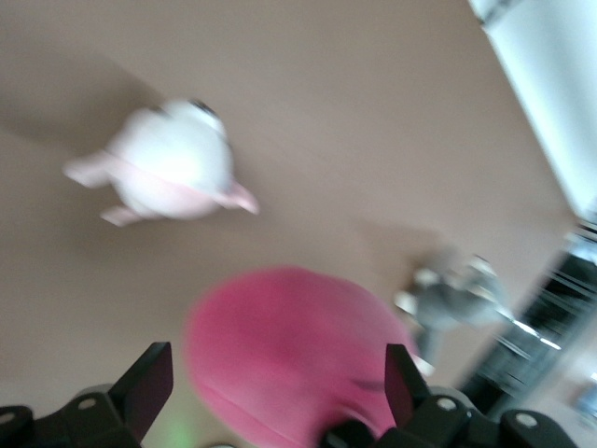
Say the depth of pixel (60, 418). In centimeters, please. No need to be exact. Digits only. 10
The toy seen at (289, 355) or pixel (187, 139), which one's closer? toy seen at (289, 355)
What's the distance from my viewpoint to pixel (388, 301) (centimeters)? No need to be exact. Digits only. 81
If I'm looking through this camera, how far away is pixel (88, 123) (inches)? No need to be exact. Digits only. 16
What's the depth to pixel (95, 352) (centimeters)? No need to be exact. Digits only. 53
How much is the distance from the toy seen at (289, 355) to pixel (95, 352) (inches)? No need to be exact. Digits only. 18
